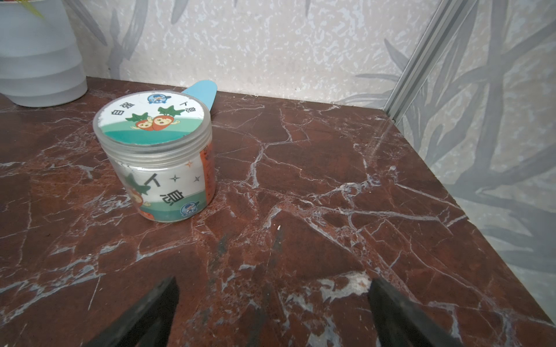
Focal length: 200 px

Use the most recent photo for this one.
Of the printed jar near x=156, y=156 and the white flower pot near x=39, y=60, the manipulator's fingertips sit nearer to the printed jar.
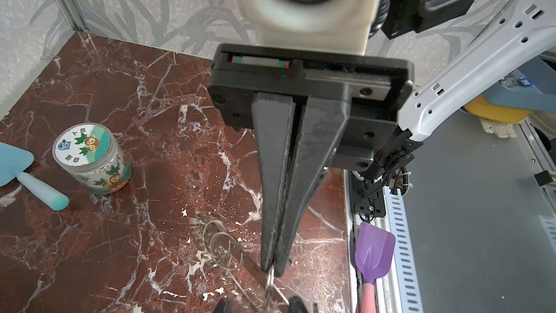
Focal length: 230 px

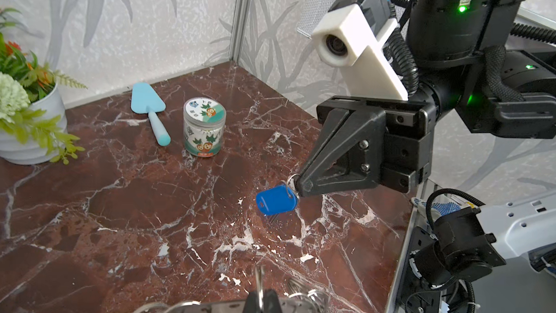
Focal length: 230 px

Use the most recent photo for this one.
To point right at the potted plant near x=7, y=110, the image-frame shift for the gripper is up.
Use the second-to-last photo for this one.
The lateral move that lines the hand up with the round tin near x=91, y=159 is 25.3 centimetres to the left.
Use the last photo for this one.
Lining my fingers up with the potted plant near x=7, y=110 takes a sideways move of 30.9 centimetres to the left.
